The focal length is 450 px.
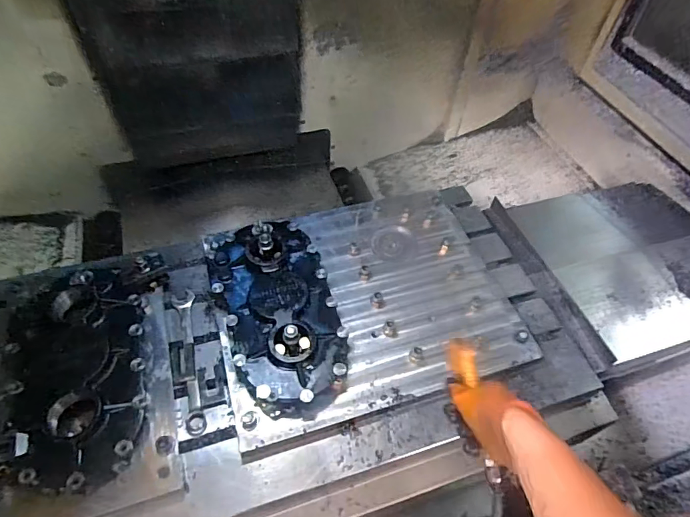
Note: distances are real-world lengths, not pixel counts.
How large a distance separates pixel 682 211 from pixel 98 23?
6.185 feet

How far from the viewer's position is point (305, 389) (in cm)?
79.2

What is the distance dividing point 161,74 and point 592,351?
1.486m

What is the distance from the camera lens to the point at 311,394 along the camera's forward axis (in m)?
0.791

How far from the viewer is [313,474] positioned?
2.571ft

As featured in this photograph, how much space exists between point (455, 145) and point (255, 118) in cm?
91.4

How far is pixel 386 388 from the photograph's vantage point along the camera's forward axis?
0.850 meters

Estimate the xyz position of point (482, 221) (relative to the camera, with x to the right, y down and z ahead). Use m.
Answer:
(0.362, -0.097, 1.191)

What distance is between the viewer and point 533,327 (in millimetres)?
911

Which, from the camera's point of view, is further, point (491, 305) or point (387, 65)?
point (387, 65)

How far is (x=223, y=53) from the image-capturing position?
4.904 feet

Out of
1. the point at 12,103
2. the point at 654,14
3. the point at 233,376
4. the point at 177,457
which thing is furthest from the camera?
the point at 12,103

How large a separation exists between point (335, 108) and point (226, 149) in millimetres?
457

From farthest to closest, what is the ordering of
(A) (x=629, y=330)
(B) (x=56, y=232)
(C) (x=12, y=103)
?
(B) (x=56, y=232)
(C) (x=12, y=103)
(A) (x=629, y=330)

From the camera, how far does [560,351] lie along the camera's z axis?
2.938ft

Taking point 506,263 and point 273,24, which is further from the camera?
point 273,24

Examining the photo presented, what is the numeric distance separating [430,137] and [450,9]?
56.7 cm

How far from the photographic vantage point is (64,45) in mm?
1454

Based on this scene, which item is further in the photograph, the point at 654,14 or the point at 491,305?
the point at 654,14

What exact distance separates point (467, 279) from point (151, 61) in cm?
117.3

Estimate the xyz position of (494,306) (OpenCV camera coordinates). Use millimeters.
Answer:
(317, 102, 967)

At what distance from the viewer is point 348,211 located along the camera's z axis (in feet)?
3.608

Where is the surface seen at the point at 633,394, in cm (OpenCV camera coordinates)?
(85.9, 40.4, 135.9)
